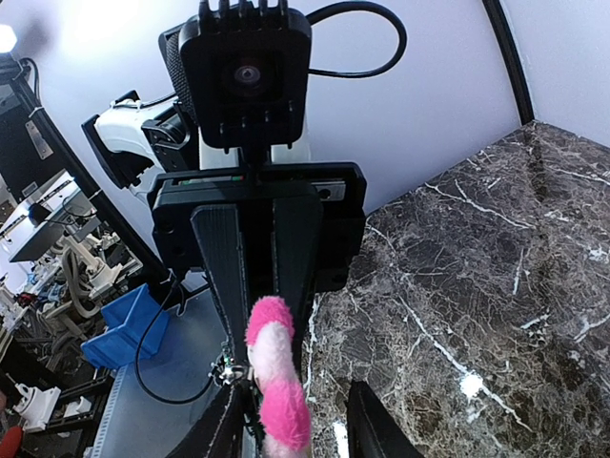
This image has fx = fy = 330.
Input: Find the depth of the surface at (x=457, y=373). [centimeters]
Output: 32.9 cm
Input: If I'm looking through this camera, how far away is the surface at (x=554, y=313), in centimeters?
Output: 30.4 cm
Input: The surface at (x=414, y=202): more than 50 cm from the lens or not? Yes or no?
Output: yes
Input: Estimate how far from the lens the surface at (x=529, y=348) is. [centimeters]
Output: 29.5 cm
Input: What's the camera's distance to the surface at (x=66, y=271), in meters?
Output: 2.114 m
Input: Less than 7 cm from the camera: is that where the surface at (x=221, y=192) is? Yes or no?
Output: no
